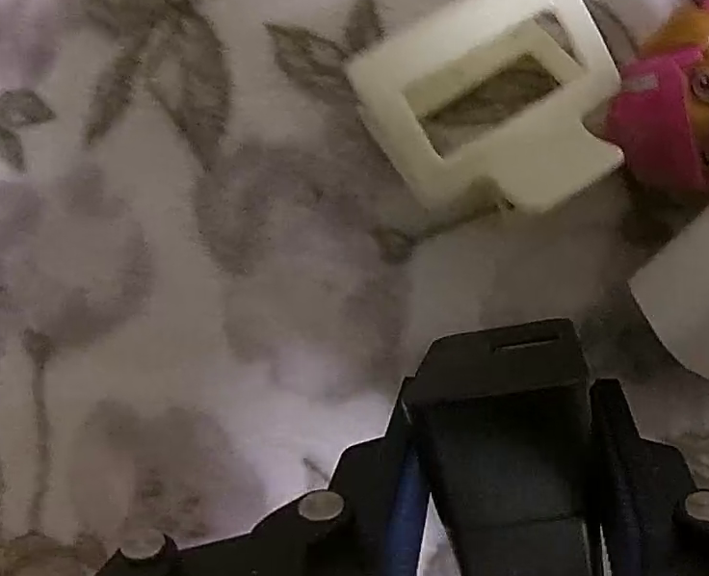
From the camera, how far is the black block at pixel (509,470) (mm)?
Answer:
88
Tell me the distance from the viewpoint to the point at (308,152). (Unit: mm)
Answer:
140
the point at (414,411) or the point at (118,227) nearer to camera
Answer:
point at (414,411)
